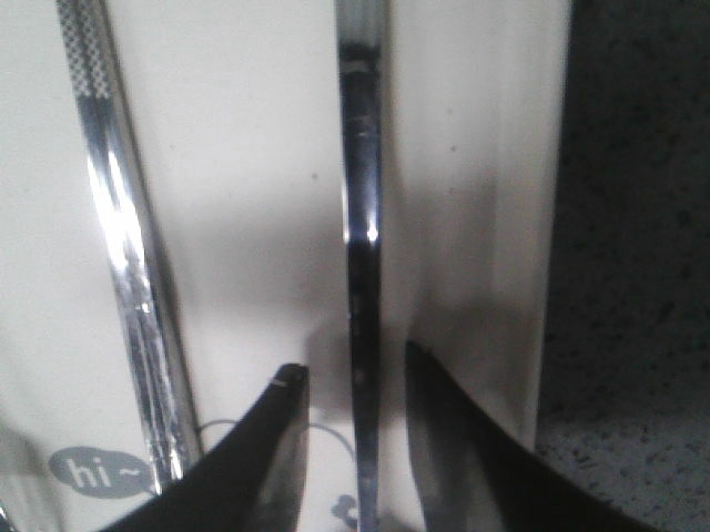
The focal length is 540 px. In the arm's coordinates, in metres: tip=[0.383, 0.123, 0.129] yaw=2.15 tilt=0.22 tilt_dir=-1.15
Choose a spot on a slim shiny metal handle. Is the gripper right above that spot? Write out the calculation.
Slim shiny metal handle: at (117, 183)
Going straight down, the gripper lands at: (374, 377)
Gap right in the image ≈ -0.056 m
Gap up in the image ≈ 0.045 m
Image right, in the arm's axes = (cos(yaw), sin(yaw)) = (cos(2.15), sin(2.15)) = (-0.547, 0.837)
Image up, in the arm's axes = (-sin(yaw), cos(yaw)) = (-0.837, -0.547)
Move = gap right × image right + gap up × image up = -0.056 × (-0.547, 0.837) + 0.045 × (-0.837, -0.547) = (-0.007, -0.071) m
New position = tip + move = (0.383, 0.123) + (-0.007, -0.071) = (0.376, 0.052) m
Distance to move = √((-0.007)² + (-0.071)²) = 0.071 m
Lined up (within 0.02 m)? 0.071 ≥ 0.02, so no
